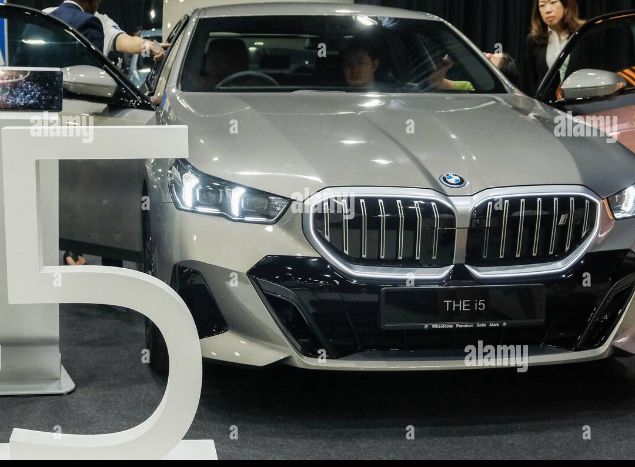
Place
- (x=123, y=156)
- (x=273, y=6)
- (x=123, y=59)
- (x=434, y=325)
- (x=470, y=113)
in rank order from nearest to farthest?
(x=123, y=156) → (x=434, y=325) → (x=470, y=113) → (x=273, y=6) → (x=123, y=59)

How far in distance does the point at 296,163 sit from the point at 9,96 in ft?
2.43

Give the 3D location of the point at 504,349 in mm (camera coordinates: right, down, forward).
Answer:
(493, 306, 2480)

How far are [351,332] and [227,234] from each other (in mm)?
407

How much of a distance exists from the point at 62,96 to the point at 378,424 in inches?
48.2

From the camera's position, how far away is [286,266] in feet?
7.87

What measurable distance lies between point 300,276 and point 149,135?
72 cm

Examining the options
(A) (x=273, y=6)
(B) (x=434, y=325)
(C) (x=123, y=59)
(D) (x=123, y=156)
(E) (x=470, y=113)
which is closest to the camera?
(D) (x=123, y=156)

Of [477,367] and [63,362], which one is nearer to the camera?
[477,367]

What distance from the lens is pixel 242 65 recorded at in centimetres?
343

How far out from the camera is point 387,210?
7.90ft

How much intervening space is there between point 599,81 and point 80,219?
186 cm

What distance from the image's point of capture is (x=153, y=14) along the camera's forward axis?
23.5 ft

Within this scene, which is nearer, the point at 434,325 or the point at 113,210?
the point at 434,325

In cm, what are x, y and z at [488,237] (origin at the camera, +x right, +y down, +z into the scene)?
(45, 1, 245)

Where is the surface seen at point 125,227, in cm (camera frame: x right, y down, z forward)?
(-64, -2, 314)

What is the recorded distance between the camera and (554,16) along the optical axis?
4.42 meters

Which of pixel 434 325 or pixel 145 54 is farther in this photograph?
pixel 145 54

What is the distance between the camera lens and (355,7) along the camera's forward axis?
148 inches

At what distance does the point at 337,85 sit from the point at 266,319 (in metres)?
1.22

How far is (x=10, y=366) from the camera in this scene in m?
2.92

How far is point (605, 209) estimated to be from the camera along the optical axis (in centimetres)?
256

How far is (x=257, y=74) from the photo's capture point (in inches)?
135
